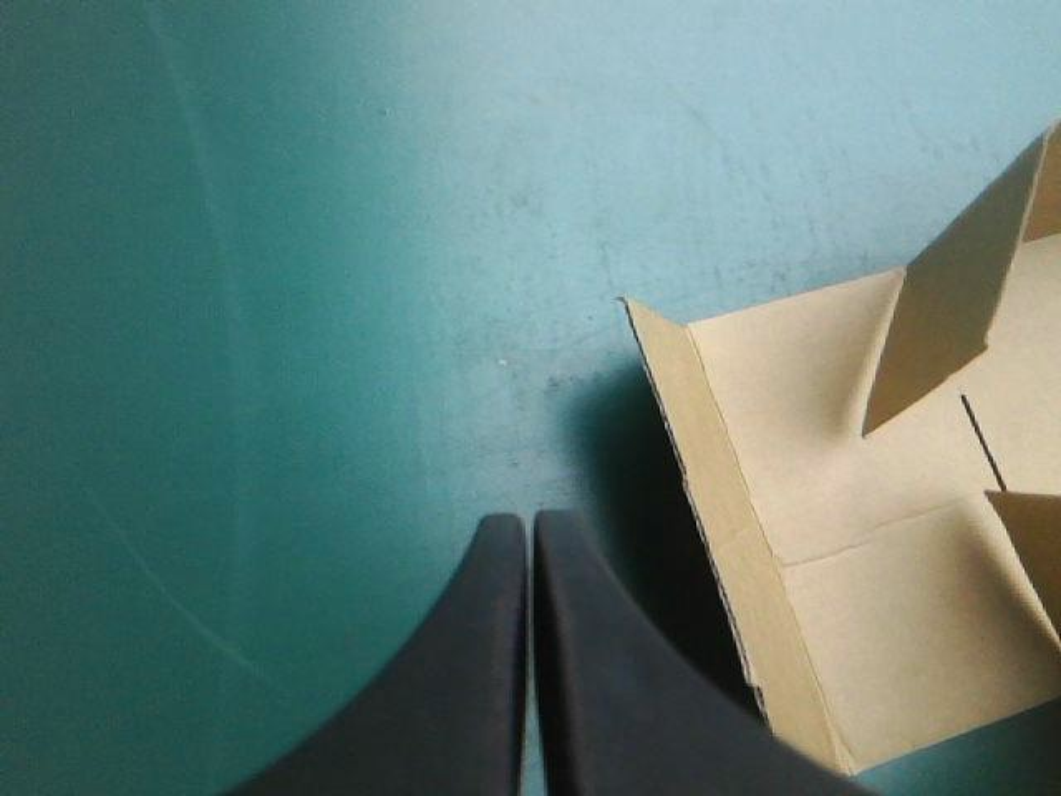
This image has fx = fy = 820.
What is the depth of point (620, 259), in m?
0.35
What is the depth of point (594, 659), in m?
0.08
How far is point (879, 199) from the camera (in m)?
0.37
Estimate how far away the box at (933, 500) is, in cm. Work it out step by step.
Real span ~ 16.5 cm
Endpoints: (862, 279), (1004, 716)
Apparent span = sqrt((1004 - 862)**2 + (716 - 279)**2) = 459 px
Depth = focal length * real span / apparent span = 820 * 16.5 / 459 = 29.5 cm
